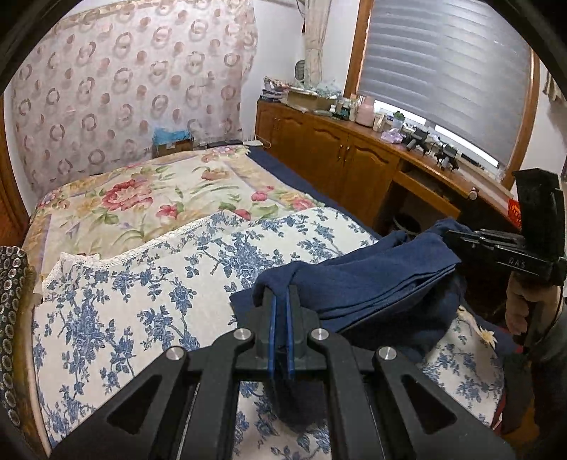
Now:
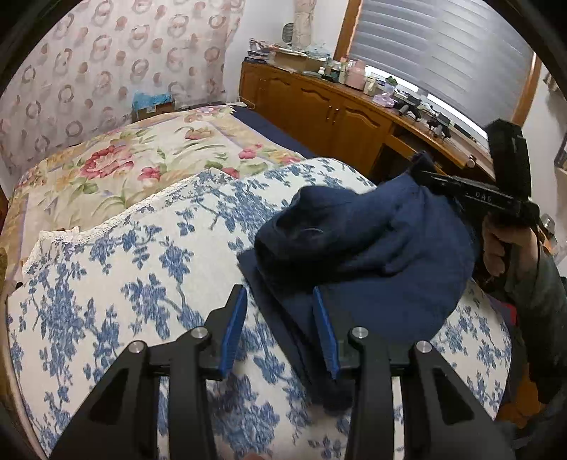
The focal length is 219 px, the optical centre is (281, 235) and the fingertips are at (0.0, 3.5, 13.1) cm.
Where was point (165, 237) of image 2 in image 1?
[174, 277]
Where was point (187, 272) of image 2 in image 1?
[190, 307]
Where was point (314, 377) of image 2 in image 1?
[279, 394]
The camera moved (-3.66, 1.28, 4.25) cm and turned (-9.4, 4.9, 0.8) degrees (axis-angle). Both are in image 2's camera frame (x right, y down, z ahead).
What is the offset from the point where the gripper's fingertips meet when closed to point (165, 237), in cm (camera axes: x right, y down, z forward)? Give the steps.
In image 1: (174, 277)
Lens distortion: significant, but it mostly cancels in the depth
With the camera's turn undone = (174, 277) rotated by (9.4, -4.9, -0.8) degrees = (152, 243)
Parallax in x = 152 - 165 = -13 px
Pixels from centre = 152 - 281 = -129 px
Depth = (focal length * move right - pixels from centre * move ahead) / parallax = (219 * (-3.66) - (-129) * 4.25) / (-13) = (-801.54 - (-548.25)) / (-13) = -253.29 / (-13) = 19.5 cm
Right of the camera ~ -11.5 cm
Down from the camera ~ 0.2 cm
Offset = (right, down, depth) - fingertips = (-11.5, 0.2, 19.5) - (0.0, 3.5, 13.1) = (-11.5, -3.3, 6.4) cm
Between the fingers? no
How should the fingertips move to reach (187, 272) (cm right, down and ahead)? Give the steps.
In image 1: (190, 307)
Lens distortion: too large to triangulate
Depth by eye ~ 17.3 cm
Right of the camera ~ -8.0 cm
Down from the camera ~ 3.2 cm
Offset = (right, down, depth) - fingertips = (-8.0, 3.2, 17.3) - (0.0, 3.5, 13.1) = (-8.0, -0.3, 4.2) cm
Between the fingers? no
